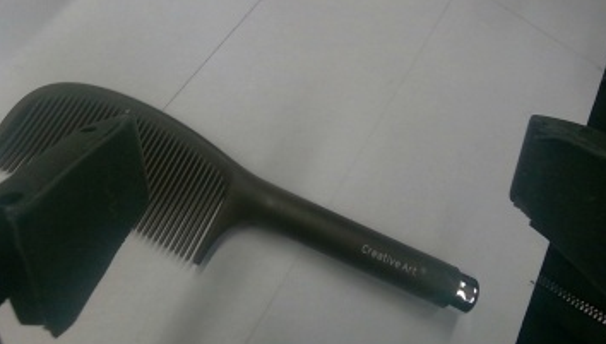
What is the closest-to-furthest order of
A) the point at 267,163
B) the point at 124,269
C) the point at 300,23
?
the point at 124,269 < the point at 267,163 < the point at 300,23

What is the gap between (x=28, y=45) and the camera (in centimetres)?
17.8

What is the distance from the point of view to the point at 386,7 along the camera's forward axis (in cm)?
21.8

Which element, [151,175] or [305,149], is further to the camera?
[305,149]

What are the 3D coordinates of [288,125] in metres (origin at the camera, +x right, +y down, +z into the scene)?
(-0.007, -0.023, 0.187)

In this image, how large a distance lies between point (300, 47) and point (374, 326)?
145 mm

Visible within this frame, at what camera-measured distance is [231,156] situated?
0.584ft

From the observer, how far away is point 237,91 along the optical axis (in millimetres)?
188

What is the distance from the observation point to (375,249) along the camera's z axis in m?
0.158

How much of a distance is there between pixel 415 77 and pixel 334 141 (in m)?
0.063

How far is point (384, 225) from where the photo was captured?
18.0 centimetres

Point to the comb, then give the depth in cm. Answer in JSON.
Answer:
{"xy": [226, 195], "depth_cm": 16.2}

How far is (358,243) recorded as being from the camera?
0.521 feet

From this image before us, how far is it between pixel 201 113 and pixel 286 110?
42mm

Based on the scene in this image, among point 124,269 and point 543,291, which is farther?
point 543,291

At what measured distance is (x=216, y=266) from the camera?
164 millimetres

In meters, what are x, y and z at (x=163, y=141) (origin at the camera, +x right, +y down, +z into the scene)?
(-0.062, -0.014, 0.167)

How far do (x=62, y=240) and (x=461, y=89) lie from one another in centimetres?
20.6
